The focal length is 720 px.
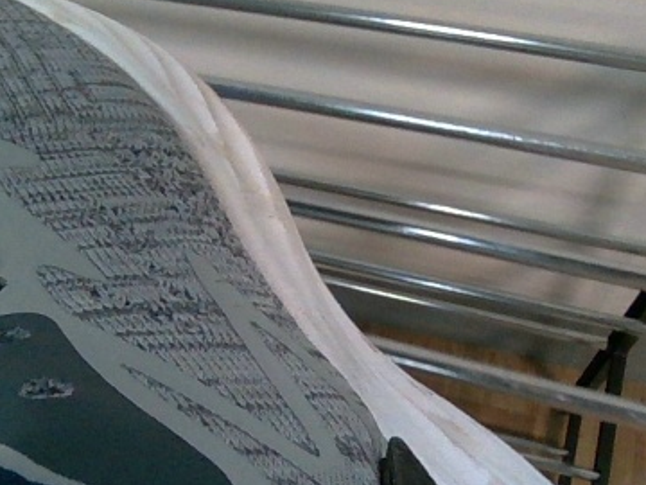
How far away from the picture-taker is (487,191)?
557 millimetres

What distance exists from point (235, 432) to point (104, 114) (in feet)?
0.267

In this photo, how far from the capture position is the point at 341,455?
0.269ft

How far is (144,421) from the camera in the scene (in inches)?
2.92

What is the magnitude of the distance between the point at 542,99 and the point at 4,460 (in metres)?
0.417

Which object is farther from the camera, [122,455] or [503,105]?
[503,105]

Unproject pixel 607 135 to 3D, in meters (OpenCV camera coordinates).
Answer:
(0.174, -0.065, 0.445)

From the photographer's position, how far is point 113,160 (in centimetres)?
12.6

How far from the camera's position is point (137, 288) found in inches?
3.85

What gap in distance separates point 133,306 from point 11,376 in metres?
0.020

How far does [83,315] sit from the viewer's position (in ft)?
0.293

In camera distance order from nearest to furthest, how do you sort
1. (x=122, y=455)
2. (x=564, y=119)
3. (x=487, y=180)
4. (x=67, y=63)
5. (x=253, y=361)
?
(x=122, y=455), (x=253, y=361), (x=67, y=63), (x=564, y=119), (x=487, y=180)

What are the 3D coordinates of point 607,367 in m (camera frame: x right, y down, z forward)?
(0.224, 0.099, 0.558)

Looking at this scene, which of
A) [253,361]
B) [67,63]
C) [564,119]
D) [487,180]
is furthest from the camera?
[487,180]

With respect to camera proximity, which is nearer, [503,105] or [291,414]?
[291,414]

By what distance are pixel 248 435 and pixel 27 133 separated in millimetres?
77

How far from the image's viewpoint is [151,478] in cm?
6.7

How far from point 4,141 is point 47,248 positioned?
3.3 centimetres

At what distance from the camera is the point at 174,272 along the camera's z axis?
0.105 m

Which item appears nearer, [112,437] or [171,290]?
[112,437]

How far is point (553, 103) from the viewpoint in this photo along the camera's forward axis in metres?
0.437

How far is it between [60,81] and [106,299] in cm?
6.5

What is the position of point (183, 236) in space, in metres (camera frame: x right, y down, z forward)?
(-0.022, -0.001, 0.115)
